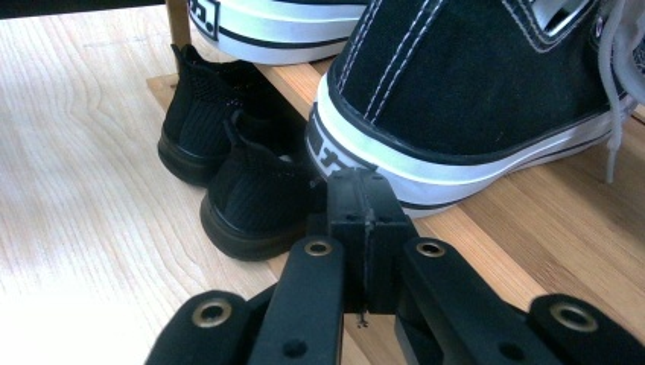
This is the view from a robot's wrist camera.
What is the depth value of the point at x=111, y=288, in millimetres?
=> 259 millimetres
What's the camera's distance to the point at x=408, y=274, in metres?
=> 0.071 metres
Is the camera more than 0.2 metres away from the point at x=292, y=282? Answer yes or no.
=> no
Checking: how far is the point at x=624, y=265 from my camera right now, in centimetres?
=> 13.9 centimetres
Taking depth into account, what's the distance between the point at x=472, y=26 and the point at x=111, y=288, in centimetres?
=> 29.5 centimetres
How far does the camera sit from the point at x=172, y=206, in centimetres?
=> 31.3 centimetres
